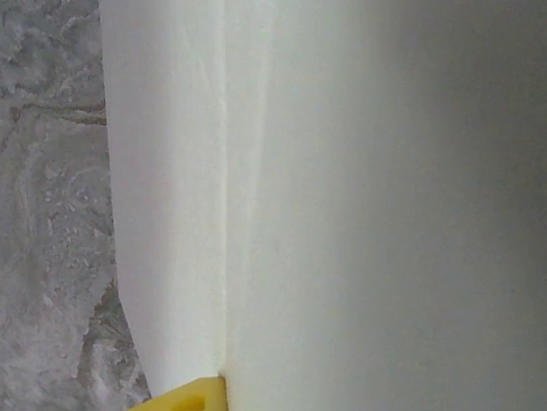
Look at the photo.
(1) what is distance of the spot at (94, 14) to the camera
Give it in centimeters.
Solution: ~18.8 cm
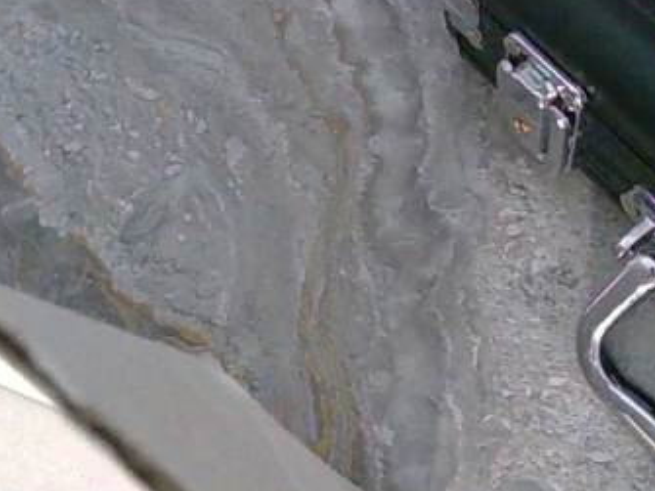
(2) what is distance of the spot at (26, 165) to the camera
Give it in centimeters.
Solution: ~26.8 cm
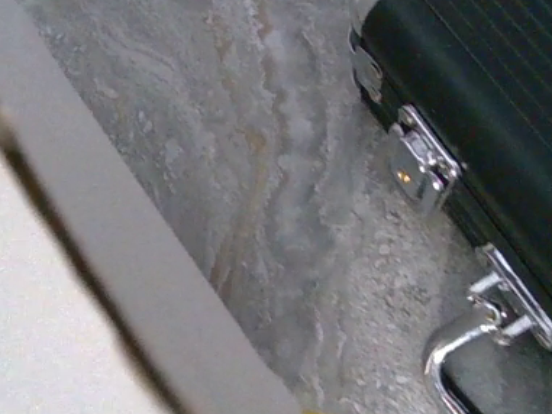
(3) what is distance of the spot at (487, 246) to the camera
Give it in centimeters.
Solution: ~16.7 cm
